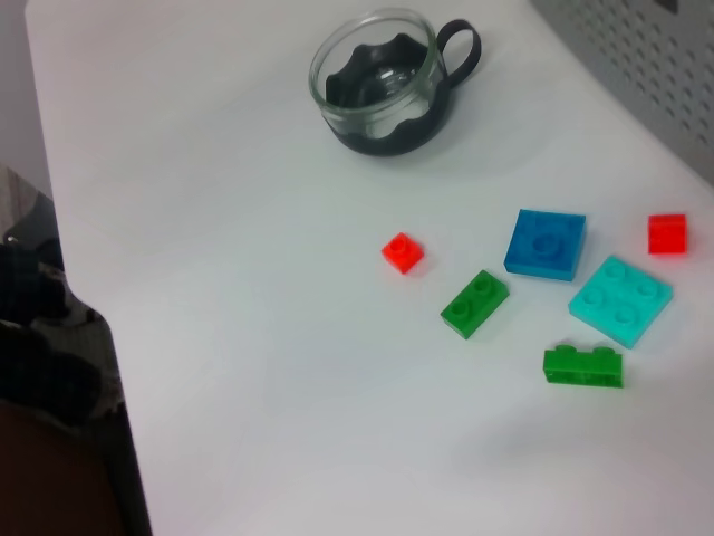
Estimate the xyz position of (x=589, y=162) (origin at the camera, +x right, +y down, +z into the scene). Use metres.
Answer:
(0.115, -0.055, 0.347)

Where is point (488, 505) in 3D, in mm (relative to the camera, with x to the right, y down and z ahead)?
(52, 99, 288)

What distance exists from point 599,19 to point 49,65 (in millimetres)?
476

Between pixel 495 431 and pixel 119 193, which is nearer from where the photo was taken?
pixel 495 431

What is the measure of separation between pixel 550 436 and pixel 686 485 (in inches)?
2.13

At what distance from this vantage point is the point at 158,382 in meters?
0.38

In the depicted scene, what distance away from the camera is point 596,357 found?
287 millimetres

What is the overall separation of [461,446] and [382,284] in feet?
0.32

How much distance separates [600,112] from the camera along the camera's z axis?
0.36m

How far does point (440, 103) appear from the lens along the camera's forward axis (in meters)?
0.37

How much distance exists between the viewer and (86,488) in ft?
3.79

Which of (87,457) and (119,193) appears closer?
(119,193)

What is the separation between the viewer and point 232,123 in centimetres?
46.5

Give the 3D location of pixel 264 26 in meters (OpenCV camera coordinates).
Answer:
(-0.073, -0.180, 0.502)

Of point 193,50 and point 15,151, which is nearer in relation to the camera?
point 193,50

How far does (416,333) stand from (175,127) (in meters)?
0.26

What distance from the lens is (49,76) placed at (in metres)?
0.58

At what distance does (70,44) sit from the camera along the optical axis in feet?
1.95

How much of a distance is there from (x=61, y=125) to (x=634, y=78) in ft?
1.41

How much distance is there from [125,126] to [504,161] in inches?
11.63

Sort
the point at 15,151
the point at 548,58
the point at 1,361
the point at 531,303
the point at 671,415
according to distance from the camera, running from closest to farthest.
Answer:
the point at 671,415 < the point at 531,303 < the point at 548,58 < the point at 15,151 < the point at 1,361

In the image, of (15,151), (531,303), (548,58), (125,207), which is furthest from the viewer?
(15,151)

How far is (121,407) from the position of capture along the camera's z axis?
1284 millimetres
